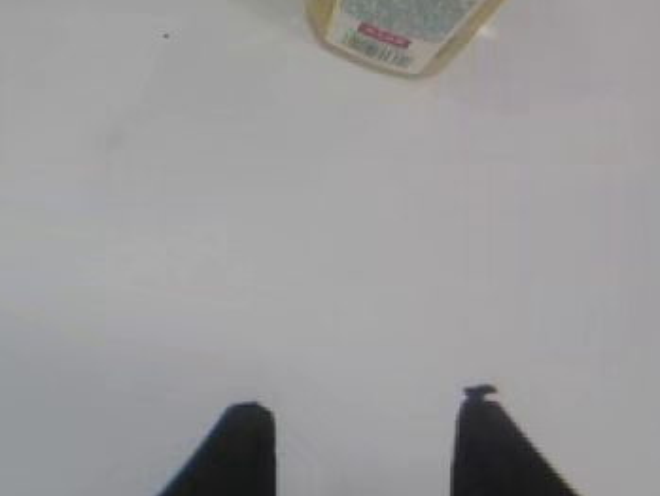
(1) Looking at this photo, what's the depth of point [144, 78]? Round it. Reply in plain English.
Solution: It's 33 centimetres away.
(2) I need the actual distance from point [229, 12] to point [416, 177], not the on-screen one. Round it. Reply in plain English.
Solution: About 9 centimetres.
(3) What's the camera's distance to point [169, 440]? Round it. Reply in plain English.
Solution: Depth: 32 centimetres.
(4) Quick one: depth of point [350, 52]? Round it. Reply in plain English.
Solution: Estimated at 33 centimetres.
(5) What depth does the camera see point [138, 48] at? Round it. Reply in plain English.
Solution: Maybe 33 centimetres.
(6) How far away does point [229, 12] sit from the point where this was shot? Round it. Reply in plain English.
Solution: 34 centimetres or so.
